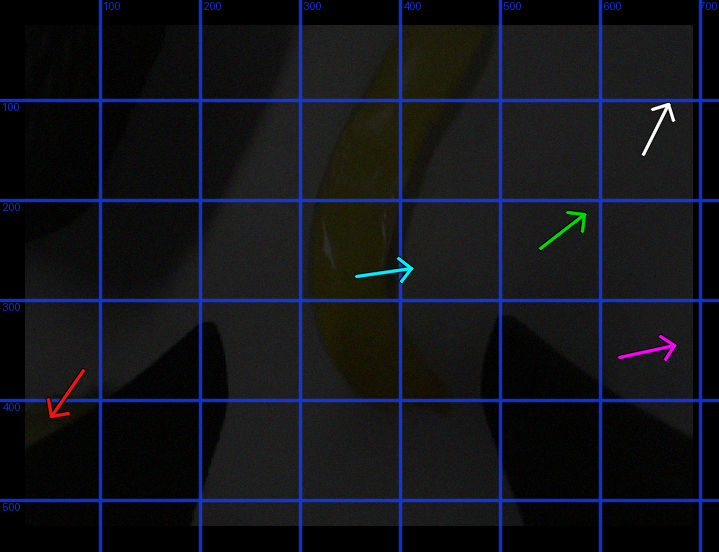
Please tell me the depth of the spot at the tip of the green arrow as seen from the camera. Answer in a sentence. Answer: That's 20.1 centimeters.
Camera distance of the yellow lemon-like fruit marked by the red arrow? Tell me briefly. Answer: Approximately 21.2 centimeters.
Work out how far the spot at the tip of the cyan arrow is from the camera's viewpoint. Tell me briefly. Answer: About 21.1 centimeters.
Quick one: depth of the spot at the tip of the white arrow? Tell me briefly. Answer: 19.3 centimeters, roughly.
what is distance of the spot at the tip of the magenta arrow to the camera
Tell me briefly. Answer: Estimated at 20.1 centimeters.
